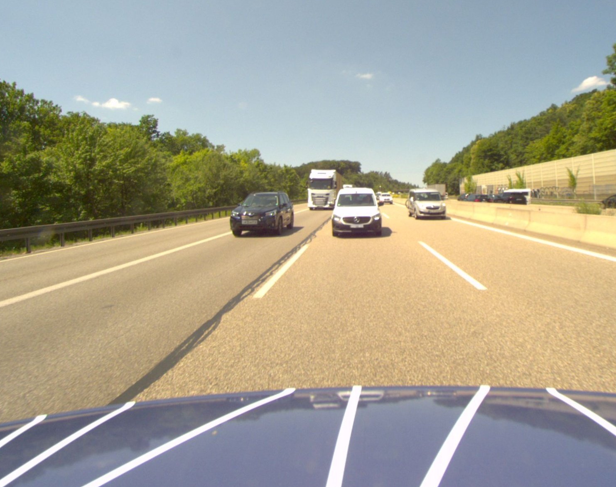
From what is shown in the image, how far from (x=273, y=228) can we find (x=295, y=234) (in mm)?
1998

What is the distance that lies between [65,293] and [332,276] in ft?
15.8

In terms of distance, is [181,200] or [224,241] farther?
[181,200]

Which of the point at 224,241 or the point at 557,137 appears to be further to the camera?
the point at 557,137

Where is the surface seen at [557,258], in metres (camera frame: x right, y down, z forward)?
(6.21, 0.38, 8.74)

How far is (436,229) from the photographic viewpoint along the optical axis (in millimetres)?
16187

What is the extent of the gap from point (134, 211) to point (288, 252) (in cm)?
2216

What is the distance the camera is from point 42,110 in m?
45.9

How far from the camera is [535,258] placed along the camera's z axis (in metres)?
8.68

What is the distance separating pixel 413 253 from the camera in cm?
1011

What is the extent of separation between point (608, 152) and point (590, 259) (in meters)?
38.8

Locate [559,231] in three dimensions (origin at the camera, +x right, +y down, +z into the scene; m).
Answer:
(8.12, -0.37, 11.22)

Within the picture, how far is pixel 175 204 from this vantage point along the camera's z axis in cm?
4093

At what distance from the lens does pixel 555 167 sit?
46.3m

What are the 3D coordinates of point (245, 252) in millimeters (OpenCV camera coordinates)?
(-1748, 204, 11660)

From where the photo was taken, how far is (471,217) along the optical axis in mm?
20273

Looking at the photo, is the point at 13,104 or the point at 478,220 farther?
the point at 13,104

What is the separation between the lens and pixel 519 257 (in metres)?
8.84

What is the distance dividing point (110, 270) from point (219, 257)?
101 inches

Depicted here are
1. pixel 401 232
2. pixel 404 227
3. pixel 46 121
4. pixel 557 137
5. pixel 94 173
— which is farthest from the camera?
pixel 557 137

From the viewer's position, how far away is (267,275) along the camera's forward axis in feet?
26.8

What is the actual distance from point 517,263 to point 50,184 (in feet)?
77.8

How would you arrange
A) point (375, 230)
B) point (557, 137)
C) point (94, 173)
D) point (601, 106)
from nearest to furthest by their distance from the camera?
point (375, 230) → point (94, 173) → point (601, 106) → point (557, 137)
